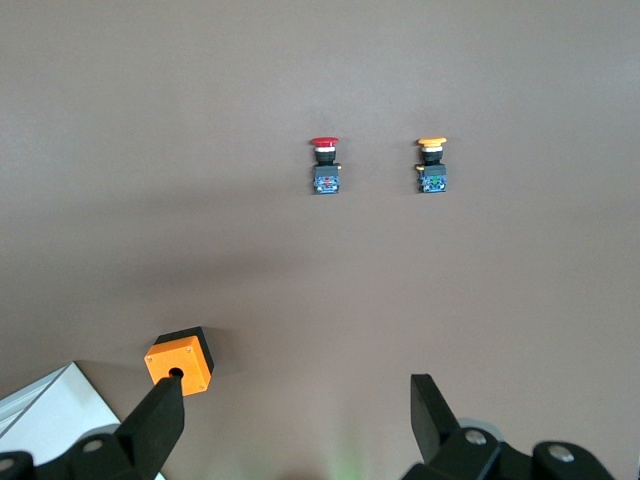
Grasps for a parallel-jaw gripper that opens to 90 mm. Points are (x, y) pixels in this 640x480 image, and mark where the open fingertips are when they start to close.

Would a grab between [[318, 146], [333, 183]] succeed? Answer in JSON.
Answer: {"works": false, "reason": "too_narrow"}

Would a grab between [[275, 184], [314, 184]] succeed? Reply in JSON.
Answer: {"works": false, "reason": "finger_hits_object"}

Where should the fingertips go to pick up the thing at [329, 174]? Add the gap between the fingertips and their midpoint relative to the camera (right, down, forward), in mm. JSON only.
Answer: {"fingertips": [[306, 165], [346, 164]], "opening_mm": 57, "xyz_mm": [6, -110, 556]}

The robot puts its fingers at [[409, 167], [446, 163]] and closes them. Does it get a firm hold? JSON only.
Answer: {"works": true}

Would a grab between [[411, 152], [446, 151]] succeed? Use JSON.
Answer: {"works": true}

